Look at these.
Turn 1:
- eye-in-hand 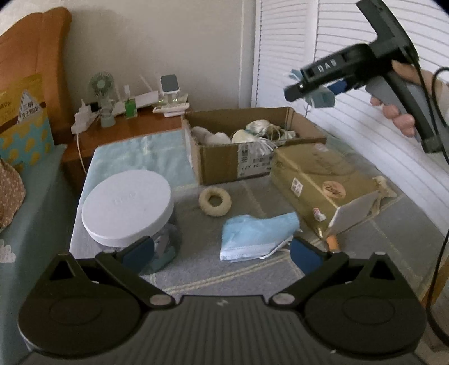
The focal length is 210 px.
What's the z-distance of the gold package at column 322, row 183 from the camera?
0.221 m

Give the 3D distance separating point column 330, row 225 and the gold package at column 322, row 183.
0.050 m

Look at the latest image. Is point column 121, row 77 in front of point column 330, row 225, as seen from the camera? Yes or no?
no

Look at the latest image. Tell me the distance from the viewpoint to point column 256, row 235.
0.207 m

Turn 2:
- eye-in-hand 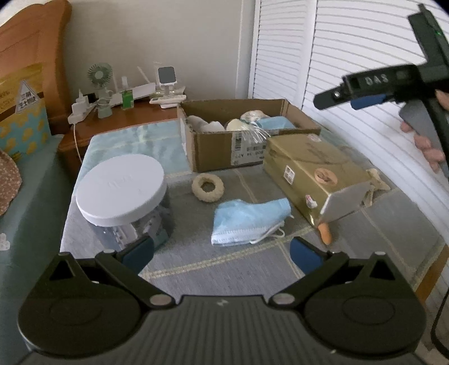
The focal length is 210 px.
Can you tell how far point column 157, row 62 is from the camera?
0.783 m

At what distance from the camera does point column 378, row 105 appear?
0.328 m

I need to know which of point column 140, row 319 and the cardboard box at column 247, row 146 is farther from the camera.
the cardboard box at column 247, row 146

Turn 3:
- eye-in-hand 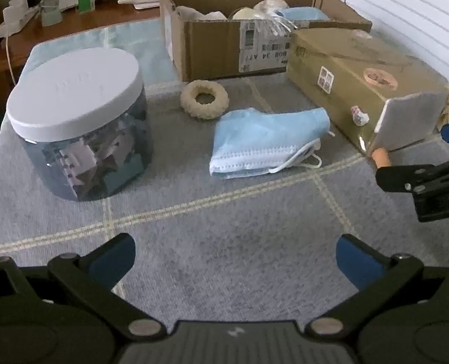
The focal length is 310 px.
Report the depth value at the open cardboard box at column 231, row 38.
0.270 m

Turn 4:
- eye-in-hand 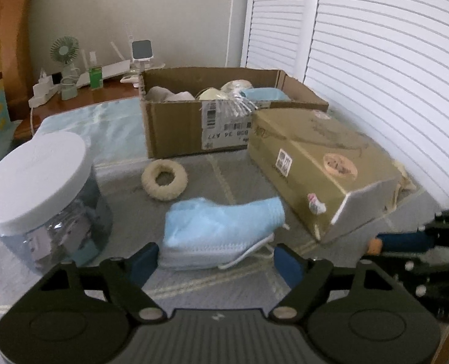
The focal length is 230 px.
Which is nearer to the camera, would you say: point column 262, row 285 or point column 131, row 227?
point column 262, row 285

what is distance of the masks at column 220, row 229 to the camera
0.141 m

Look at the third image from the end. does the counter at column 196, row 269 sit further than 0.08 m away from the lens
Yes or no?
yes

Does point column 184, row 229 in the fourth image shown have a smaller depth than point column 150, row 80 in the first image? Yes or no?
yes

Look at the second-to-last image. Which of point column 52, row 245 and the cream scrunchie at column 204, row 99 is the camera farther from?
the cream scrunchie at column 204, row 99

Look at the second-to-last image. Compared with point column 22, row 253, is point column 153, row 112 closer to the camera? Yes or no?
no

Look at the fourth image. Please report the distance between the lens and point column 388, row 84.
0.298 m

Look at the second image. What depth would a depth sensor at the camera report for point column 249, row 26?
0.768 m

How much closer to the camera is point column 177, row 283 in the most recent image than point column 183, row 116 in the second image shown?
0.164 m

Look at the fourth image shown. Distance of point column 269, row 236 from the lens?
0.140 m

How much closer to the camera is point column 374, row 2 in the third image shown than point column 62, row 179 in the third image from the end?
0.094 m

